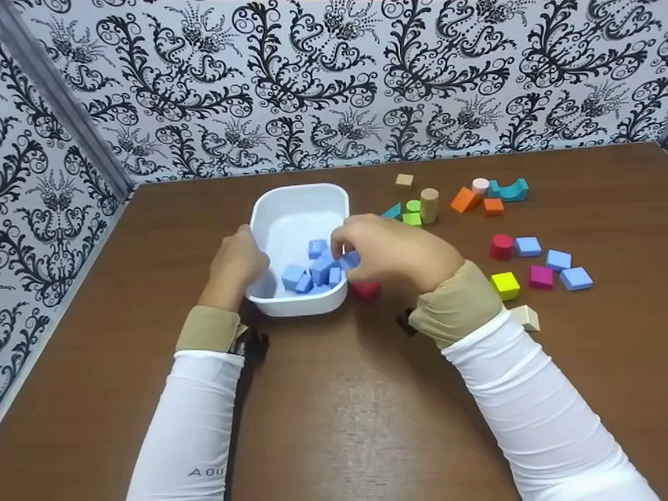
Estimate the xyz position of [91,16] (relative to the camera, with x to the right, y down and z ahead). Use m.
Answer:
(-0.394, -0.381, 0.602)

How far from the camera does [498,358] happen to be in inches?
13.41

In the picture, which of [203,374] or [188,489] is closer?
[188,489]

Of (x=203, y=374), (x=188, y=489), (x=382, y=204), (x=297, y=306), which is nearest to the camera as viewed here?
(x=188, y=489)

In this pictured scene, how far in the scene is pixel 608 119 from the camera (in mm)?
720

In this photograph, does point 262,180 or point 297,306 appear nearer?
point 297,306

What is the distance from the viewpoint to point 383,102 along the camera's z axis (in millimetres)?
691

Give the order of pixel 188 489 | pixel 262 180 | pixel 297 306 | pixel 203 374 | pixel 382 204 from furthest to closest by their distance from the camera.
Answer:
pixel 262 180 → pixel 382 204 → pixel 297 306 → pixel 203 374 → pixel 188 489

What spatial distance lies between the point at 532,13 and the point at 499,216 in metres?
0.327

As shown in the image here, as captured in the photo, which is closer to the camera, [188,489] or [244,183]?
[188,489]

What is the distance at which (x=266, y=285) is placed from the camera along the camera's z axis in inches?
23.29

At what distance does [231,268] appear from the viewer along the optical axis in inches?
19.54

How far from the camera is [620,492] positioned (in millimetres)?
302

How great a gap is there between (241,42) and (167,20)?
0.118 m

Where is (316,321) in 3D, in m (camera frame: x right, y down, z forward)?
(-0.026, 0.106, 0.542)

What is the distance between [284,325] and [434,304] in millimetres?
259

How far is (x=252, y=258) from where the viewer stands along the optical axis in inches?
20.45

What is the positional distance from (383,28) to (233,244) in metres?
0.421

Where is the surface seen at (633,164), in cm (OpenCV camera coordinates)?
(59.6, -17.1, 70.2)

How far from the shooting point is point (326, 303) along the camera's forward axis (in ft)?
1.725

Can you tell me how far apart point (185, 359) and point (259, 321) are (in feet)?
0.444

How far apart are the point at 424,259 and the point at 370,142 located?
46.5 centimetres

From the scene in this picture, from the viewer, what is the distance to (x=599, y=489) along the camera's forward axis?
303 millimetres
